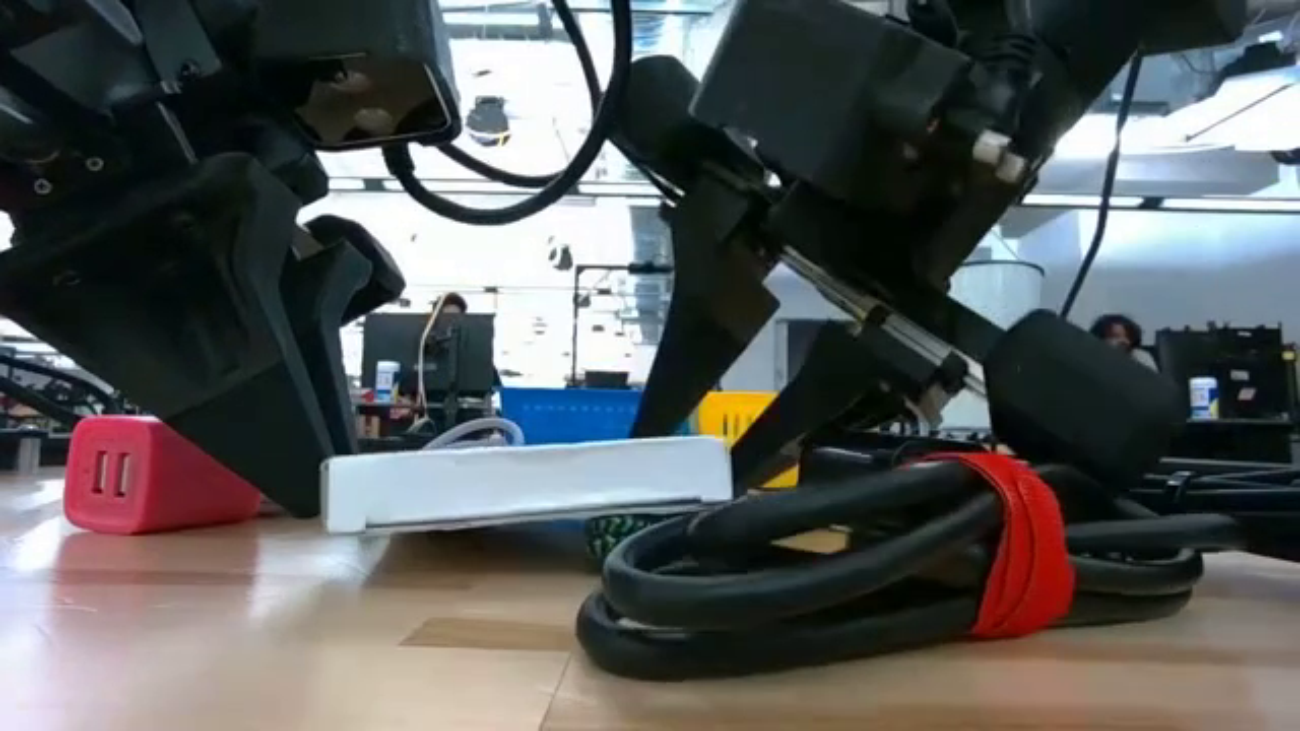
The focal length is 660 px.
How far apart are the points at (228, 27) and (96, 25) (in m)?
0.059
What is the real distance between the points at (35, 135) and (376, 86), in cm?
7.5
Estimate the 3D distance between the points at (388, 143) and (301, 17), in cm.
4.8
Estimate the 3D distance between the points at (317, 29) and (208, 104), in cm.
3.1
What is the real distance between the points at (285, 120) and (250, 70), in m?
0.024
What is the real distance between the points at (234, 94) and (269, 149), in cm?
2.1
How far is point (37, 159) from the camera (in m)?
0.125
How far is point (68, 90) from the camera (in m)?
0.133
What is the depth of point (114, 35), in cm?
10.5
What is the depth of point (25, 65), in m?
0.121
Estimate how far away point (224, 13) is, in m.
0.152
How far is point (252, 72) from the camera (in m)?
0.162
